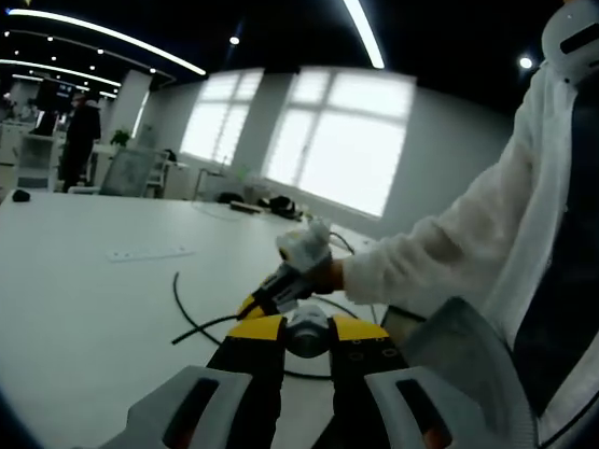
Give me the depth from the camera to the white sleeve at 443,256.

Somewhere near 0.30 m.

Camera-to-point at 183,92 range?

Roughly 3.73 m from the viewpoint.

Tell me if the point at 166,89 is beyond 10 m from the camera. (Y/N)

N.

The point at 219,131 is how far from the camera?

The point at 219,131 sits about 3.30 m away.

